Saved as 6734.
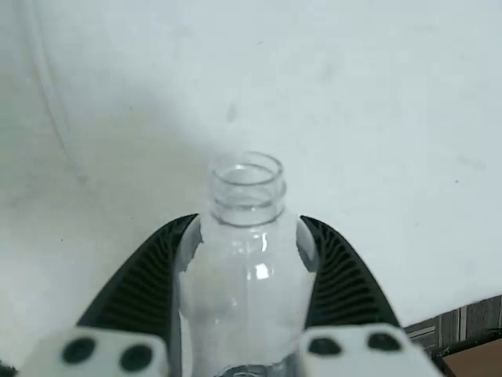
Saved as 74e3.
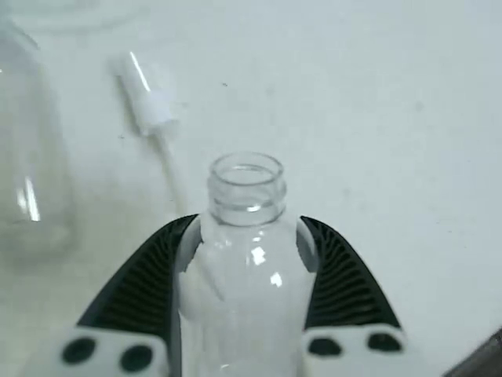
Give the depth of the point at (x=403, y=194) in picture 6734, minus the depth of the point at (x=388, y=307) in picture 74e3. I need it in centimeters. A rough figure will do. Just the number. 8
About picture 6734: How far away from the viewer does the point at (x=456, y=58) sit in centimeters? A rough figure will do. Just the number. 15
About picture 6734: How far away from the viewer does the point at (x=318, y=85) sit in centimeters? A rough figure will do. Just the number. 15
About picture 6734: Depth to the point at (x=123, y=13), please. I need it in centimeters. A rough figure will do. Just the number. 13
